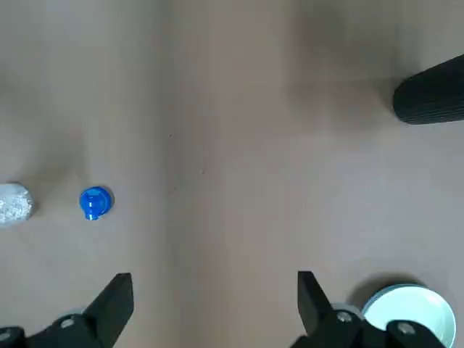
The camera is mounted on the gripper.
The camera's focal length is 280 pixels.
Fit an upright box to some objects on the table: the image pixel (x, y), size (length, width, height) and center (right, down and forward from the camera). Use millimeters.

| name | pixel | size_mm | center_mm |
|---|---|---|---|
| blue plastic cap | [95, 201] | [63, 59, 32] | [-288, 59, 595] |

